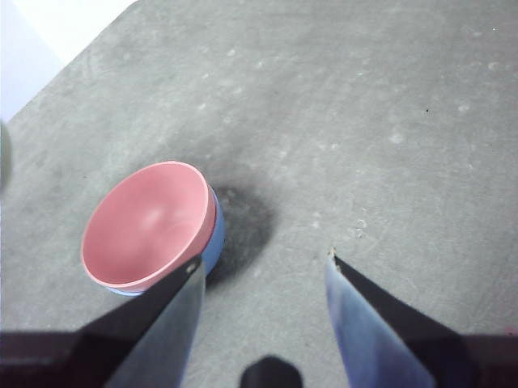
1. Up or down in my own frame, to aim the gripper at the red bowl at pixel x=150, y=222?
Go down.
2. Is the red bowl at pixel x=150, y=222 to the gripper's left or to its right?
It's left for the red bowl at pixel x=150, y=222.
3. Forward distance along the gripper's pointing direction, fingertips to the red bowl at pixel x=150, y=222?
The red bowl at pixel x=150, y=222 is 29.1 cm ahead.
